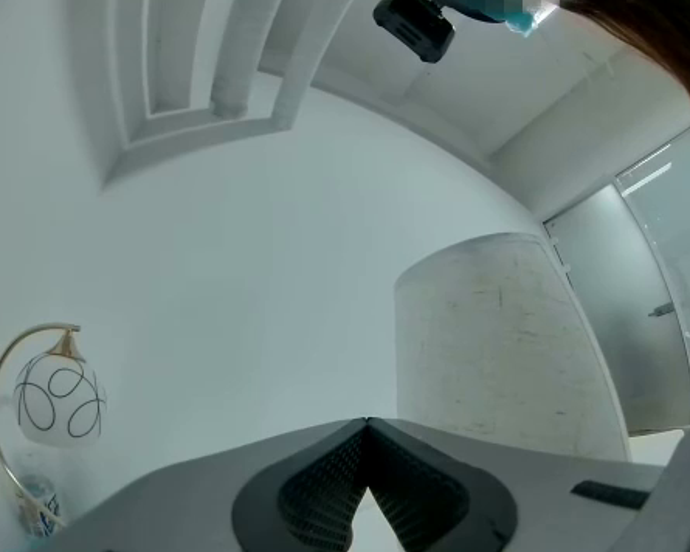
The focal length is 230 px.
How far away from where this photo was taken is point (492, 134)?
2341 millimetres

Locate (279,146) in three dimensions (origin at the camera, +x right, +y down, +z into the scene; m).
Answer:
(-0.248, -0.486, 0.825)

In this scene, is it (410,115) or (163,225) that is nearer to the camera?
(163,225)

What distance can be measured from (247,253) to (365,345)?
0.392m

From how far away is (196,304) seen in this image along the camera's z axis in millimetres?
482

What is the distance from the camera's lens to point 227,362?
1.497 feet

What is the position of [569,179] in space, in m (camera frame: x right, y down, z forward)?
(2.503, -1.192, 1.896)

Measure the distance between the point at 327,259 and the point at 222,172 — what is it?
0.428m

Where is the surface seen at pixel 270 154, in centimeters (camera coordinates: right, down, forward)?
(-26.8, -43.3, 78.5)

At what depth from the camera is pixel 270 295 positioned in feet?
1.860

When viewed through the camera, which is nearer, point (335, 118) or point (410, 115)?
point (335, 118)

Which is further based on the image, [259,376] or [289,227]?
[289,227]

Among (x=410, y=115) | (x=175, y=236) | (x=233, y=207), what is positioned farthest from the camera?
(x=410, y=115)

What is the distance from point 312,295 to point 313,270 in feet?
0.249

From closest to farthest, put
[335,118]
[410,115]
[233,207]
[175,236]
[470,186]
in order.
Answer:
[175,236], [233,207], [335,118], [470,186], [410,115]

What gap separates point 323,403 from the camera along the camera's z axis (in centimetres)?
49.4

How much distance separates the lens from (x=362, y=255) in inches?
29.55

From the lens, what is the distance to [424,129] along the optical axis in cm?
199.7

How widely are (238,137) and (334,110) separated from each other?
615mm

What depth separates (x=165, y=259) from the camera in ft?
1.620

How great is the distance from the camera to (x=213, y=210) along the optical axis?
1.981ft

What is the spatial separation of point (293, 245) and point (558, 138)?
3339 millimetres

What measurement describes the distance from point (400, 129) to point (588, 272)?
8.385 ft
